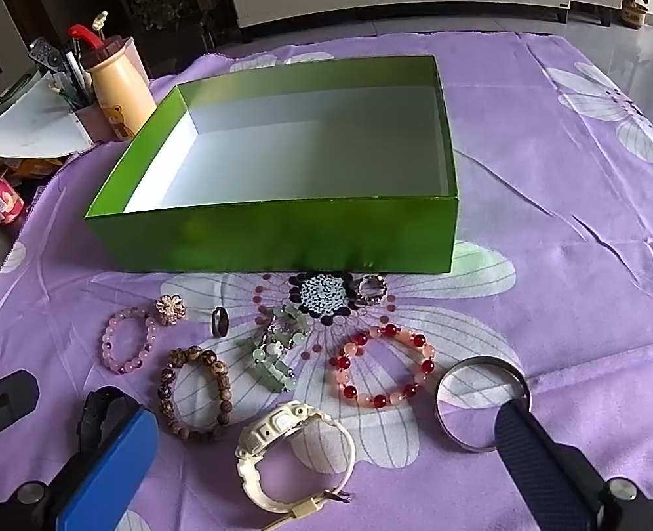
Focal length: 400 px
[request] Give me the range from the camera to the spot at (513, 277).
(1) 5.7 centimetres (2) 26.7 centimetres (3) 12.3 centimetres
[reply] 2
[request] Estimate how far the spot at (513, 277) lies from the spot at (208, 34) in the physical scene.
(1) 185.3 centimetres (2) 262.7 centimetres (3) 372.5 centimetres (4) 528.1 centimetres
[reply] 1
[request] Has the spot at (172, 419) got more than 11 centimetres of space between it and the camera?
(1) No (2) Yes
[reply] 2
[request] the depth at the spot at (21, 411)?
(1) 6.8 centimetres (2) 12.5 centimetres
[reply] 2
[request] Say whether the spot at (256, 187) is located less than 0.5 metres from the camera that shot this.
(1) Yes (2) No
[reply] 1
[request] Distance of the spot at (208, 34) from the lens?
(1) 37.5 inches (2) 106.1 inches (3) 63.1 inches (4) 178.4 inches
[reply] 3
